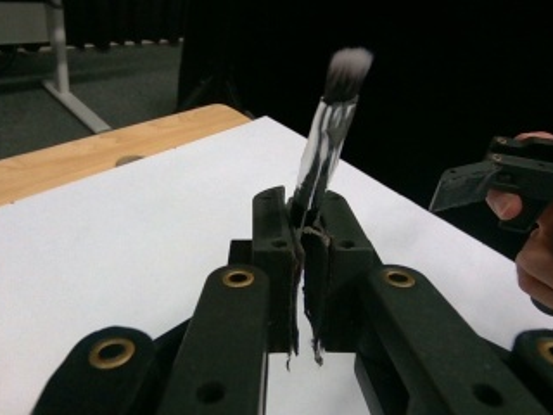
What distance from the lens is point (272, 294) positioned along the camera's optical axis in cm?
7.9

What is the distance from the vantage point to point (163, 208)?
0.392m

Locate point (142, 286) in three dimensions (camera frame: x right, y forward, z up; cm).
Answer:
(-11.4, 31.3, -6.7)

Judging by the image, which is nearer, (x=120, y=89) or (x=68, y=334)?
(x=68, y=334)

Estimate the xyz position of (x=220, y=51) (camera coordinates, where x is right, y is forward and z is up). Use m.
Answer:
(-0.216, 1.427, 0.599)

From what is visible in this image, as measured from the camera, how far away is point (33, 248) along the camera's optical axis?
1.019 ft

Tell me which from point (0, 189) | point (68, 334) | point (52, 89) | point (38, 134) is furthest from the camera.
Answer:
point (52, 89)

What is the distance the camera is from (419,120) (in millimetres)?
1053

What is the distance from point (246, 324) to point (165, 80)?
87.76 inches

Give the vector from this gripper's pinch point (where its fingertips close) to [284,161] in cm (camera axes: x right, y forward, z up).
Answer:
(0.6, 41.8, 7.2)

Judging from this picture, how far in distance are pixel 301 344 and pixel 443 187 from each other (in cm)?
17.5

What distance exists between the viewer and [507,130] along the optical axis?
0.922 meters

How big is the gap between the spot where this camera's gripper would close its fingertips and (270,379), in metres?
0.209

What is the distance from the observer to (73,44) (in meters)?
2.010

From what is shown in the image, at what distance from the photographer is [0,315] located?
260 mm

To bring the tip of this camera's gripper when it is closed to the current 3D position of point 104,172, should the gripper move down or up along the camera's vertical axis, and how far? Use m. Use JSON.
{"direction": "up", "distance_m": 0.047}

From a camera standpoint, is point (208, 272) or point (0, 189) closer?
point (208, 272)

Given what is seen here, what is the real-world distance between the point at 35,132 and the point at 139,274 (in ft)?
4.661

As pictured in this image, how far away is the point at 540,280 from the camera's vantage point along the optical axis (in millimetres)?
254

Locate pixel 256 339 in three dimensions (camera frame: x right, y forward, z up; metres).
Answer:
(-0.003, 0.057, -0.020)

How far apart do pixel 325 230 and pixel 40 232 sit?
0.327 metres

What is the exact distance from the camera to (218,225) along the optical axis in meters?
0.395

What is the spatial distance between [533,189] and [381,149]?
0.972 metres

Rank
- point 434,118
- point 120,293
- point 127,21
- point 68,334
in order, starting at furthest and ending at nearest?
point 127,21
point 434,118
point 120,293
point 68,334

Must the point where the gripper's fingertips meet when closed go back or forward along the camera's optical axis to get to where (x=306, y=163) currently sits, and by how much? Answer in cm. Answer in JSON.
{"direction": "back", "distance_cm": 3.1}

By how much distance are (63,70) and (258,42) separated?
0.850 m

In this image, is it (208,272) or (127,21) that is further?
(127,21)
